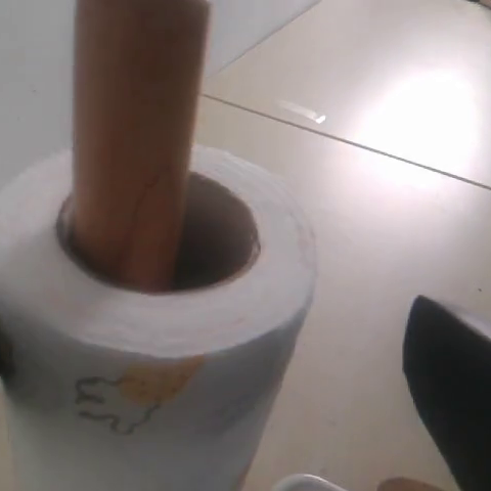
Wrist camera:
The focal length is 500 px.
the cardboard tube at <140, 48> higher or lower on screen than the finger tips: higher
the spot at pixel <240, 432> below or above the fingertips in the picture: below
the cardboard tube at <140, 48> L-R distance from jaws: 0.011 meters to the left
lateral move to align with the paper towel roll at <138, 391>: 0.013 meters to the left
